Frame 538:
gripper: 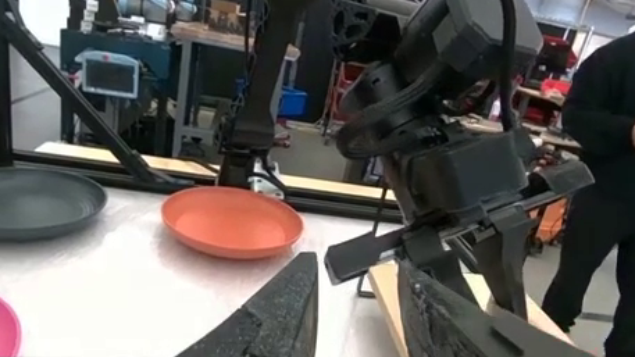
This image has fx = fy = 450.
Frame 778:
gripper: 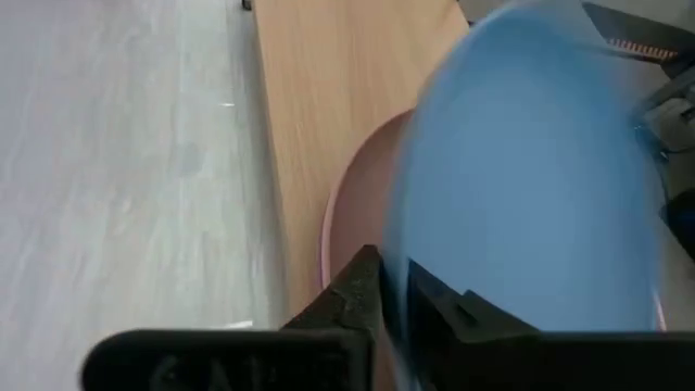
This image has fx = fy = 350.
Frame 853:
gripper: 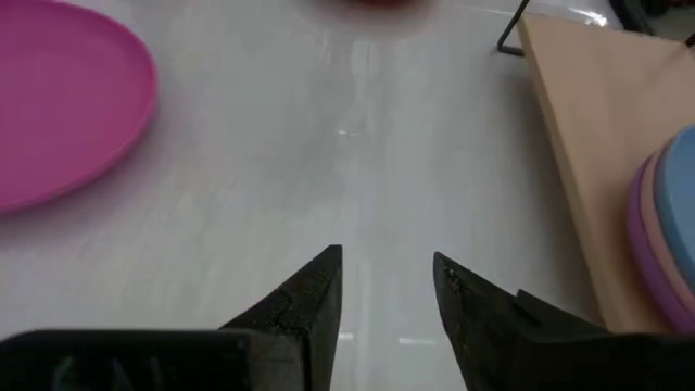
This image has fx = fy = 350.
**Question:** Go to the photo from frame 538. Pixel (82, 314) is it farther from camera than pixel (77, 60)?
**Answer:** no

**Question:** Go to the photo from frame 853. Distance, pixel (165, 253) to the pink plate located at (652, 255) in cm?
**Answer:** 30.7 cm

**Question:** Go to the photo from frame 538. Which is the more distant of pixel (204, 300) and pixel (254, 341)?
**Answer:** pixel (204, 300)

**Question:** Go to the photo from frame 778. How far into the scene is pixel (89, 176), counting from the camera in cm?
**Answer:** 20.5 cm

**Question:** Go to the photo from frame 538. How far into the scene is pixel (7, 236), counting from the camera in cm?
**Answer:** 47.7 cm

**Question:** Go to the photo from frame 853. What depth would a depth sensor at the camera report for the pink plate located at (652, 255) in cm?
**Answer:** 21.3 cm

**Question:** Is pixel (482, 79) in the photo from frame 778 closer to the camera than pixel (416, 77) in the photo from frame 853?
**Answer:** yes

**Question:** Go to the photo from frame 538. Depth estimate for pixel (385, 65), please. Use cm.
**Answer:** 30.6 cm

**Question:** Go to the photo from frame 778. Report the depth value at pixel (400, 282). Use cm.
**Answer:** 9.0 cm

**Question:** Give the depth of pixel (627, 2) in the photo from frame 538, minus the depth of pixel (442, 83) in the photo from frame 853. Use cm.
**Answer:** 422.7 cm

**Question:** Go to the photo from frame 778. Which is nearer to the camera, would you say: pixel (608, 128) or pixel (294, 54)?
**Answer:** pixel (608, 128)

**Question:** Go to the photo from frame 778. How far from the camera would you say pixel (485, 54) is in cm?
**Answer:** 14.0 cm

